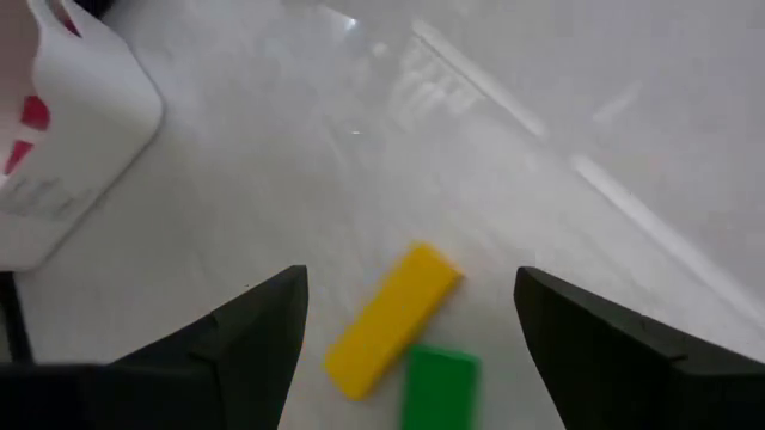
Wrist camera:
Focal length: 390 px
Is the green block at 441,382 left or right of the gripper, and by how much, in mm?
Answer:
right 15 millimetres
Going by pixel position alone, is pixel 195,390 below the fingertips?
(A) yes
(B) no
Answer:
(A) yes
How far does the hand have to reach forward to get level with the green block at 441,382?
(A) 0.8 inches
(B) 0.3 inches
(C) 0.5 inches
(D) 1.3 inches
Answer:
(D) 1.3 inches
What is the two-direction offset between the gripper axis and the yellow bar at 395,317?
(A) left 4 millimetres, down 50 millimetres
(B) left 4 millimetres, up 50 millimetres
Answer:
(A) left 4 millimetres, down 50 millimetres
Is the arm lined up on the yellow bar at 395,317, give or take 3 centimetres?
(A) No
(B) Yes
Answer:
(A) No
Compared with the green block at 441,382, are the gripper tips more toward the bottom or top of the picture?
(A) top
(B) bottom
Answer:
(A) top
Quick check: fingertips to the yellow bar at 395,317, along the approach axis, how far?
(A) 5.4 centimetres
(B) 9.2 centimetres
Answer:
(A) 5.4 centimetres
